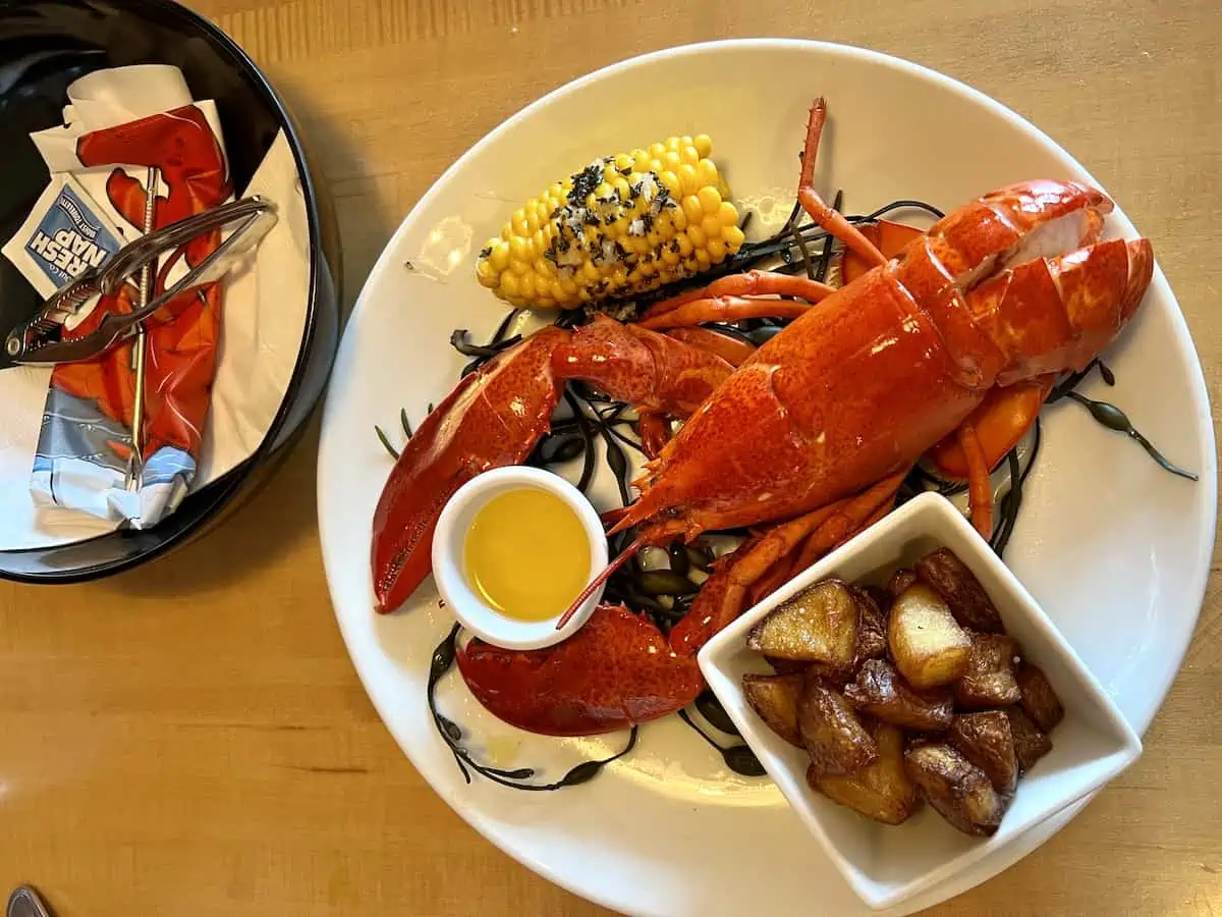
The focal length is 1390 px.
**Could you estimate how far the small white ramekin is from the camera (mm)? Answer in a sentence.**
The small white ramekin lies at roughly 480mm from the camera.

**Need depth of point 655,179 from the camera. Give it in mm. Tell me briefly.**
From the viewpoint of this photo, point 655,179 is 466mm away.

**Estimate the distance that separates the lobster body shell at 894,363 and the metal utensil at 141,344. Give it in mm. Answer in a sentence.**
The vector from the lobster body shell at 894,363 to the metal utensil at 141,344 has a length of 272mm.

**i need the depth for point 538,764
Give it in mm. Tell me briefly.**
The distance between the lens and point 538,764 is 486mm.

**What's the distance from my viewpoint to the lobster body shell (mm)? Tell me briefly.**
The depth of the lobster body shell is 465mm.

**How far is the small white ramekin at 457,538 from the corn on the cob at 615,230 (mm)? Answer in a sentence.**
Measured point to point, the small white ramekin at 457,538 and the corn on the cob at 615,230 are 118mm apart.

